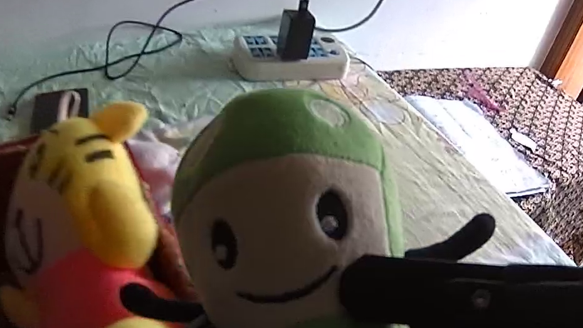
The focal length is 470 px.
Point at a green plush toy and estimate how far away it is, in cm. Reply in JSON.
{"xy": [283, 190], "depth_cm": 12.5}
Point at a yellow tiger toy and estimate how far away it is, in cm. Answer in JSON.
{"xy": [81, 229], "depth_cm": 20.1}
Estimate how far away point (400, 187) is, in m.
0.539
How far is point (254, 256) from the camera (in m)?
0.125
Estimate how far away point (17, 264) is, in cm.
21.6
